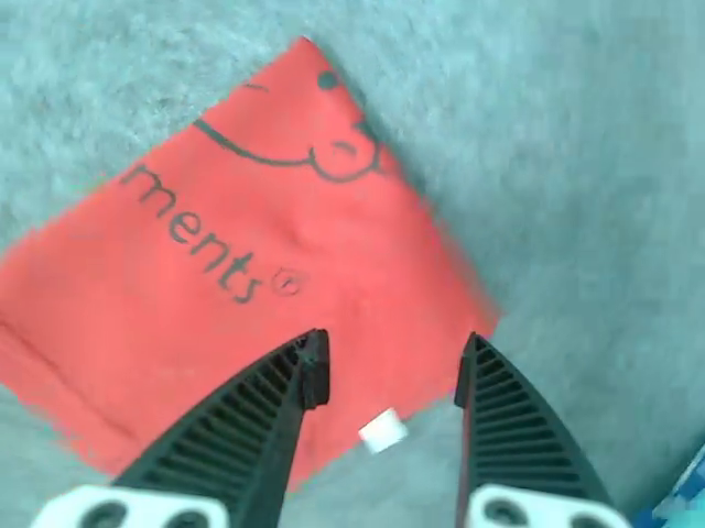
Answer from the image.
Find the depth of the point at (575, 349). Tell me briefly. About 23 centimeters from the camera.
Tell me how far into the scene the point at (143, 402) sits, measured from the camera. Tell me briefly. The camera is 22 centimeters from the point at (143, 402).
Camera distance of the point at (510, 345)? Tell me briefly. Somewhere near 23 centimeters.
How far does the point at (337, 452) lie from the point of view of this shot? Tell me briefly. Approximately 22 centimeters.
